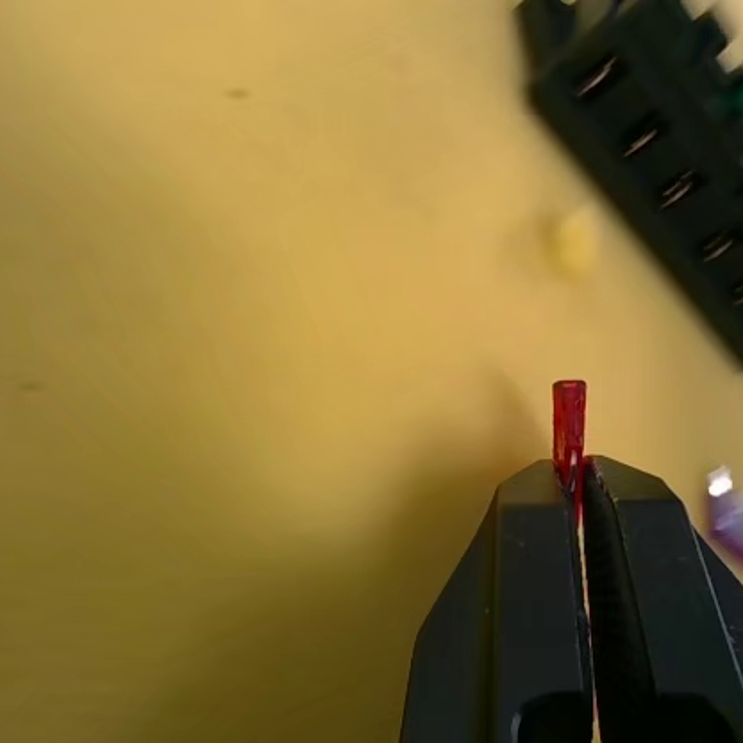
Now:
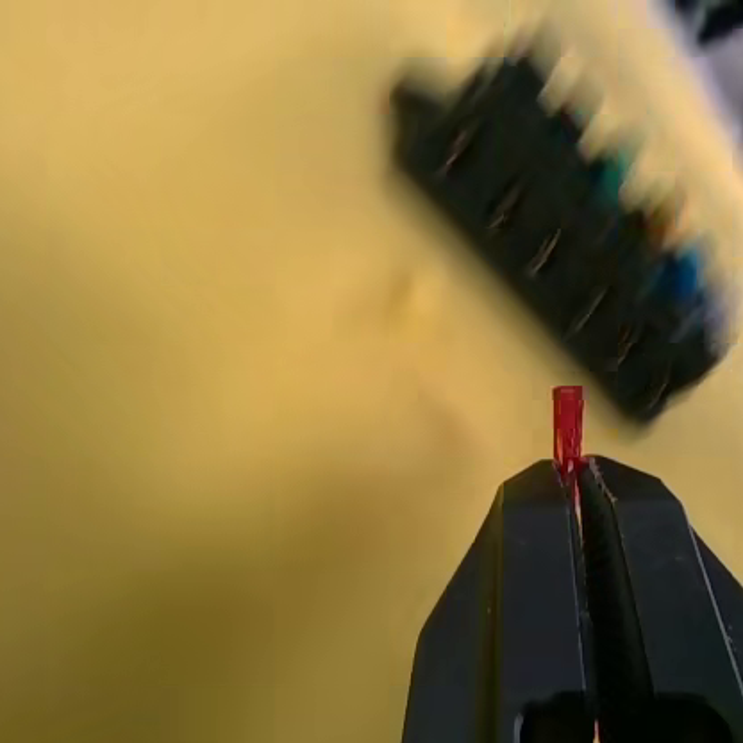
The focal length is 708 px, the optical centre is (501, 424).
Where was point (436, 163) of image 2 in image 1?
[567, 95]
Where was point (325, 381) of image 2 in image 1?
[483, 335]
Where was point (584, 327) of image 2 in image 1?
[708, 273]
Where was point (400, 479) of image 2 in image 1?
hidden
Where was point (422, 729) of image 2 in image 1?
on the gripper
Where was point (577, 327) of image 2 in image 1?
[701, 273]
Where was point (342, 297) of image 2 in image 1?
[486, 245]
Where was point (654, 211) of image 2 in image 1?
out of view
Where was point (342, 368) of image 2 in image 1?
[495, 321]
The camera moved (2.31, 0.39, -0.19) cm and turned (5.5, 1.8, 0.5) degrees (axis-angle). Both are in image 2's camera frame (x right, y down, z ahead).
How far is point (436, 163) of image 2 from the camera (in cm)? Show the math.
In image 1: (567, 95)
Lens distortion: small
Corrected for the turn = (567, 95) rotated by (-5.5, -1.8, -0.5) degrees = (540, 175)
Parallax in x = 540 - 436 = 104 px
Pixels from centre = 540 - 501 = 39 px
Depth = (focal length * move right - pixels from centre * move ahead) / parallax = (708 * 2.31 - 39 * (-0.19)) / 104 = (1635.48 - (-7.41)) / 104 = 1642.89 / 104 = 15.8 cm
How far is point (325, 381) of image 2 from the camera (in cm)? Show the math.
In image 1: (483, 335)
Lens distortion: small
Corrected for the turn = (483, 335) rotated by (-5.5, -1.8, -0.5) degrees = (460, 404)
Parallax in x = 460 - 325 = 135 px
Pixels from centre = 460 - 501 = -41 px
Depth = (focal length * move right - pixels from centre * move ahead) / parallax = (708 * 2.31 - (-41) * (-0.19)) / 135 = (1635.48 - 7.79) / 135 = 1627.69 / 135 = 12.1 cm
